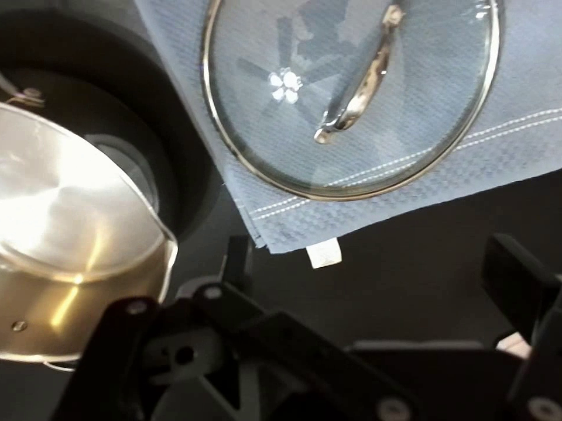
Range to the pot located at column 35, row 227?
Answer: around 45.9 cm
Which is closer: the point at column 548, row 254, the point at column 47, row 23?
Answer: the point at column 47, row 23
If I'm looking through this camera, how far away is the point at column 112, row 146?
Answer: around 33.4 cm
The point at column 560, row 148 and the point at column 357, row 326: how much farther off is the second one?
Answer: around 15.2 cm
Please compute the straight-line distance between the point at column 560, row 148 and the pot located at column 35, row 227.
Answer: around 54.1 cm
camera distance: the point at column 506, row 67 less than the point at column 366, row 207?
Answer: yes
